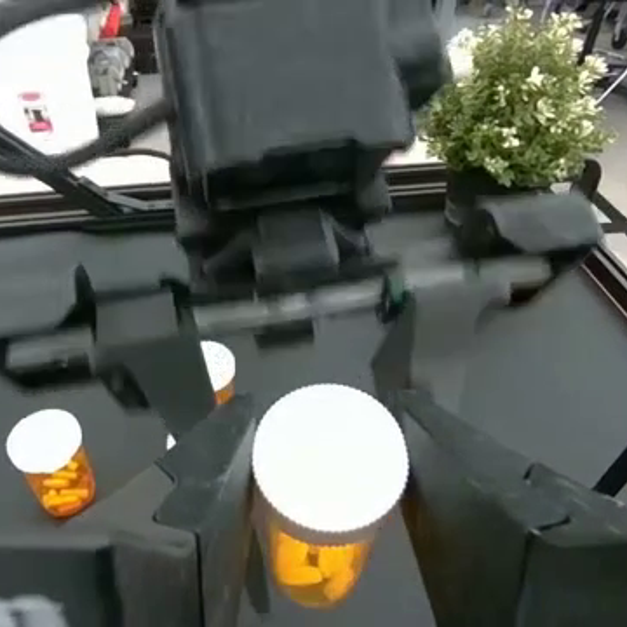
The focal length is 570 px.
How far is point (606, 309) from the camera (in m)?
0.537
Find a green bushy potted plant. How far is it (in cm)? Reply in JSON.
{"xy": [512, 121], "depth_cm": 49.5}
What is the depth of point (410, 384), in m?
0.154
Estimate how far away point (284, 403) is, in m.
0.098
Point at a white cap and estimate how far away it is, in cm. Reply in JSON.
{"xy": [330, 460], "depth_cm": 9.2}
